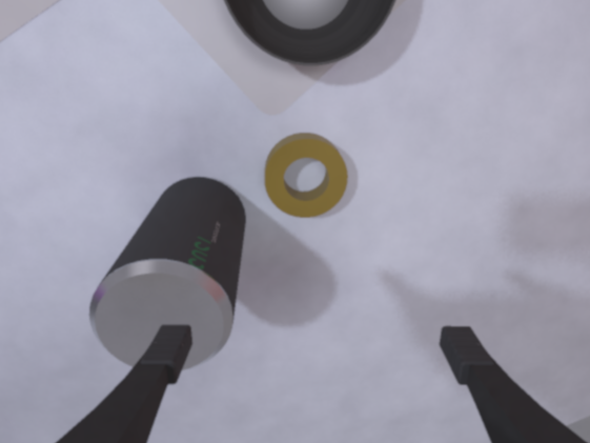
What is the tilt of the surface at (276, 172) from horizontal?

0 degrees

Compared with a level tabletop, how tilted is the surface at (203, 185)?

90 degrees

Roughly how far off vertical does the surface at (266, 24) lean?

43 degrees

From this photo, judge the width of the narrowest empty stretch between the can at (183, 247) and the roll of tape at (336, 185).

2 cm

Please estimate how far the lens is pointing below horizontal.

64 degrees

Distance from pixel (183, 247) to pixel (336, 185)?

12 cm

